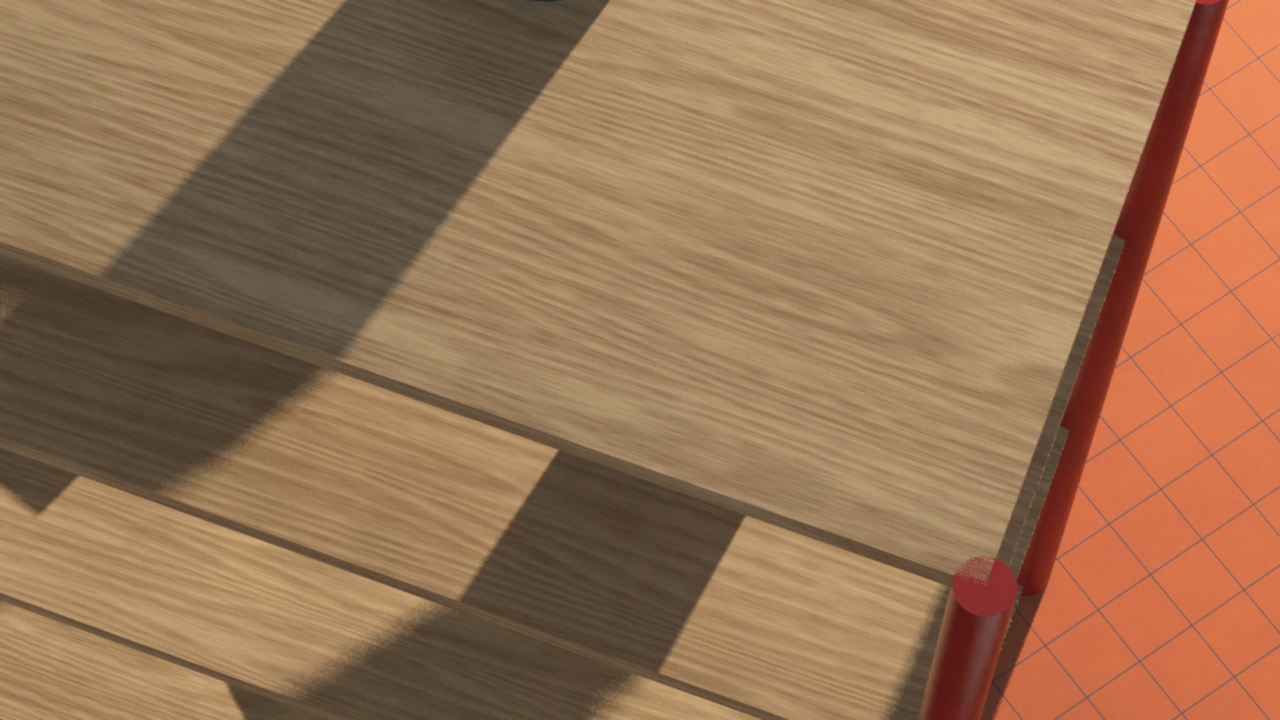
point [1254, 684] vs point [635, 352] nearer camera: point [635, 352]
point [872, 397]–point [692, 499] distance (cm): 20
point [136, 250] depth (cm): 131
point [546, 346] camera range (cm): 129
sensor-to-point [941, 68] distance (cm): 134
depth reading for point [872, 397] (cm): 129
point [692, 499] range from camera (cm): 147
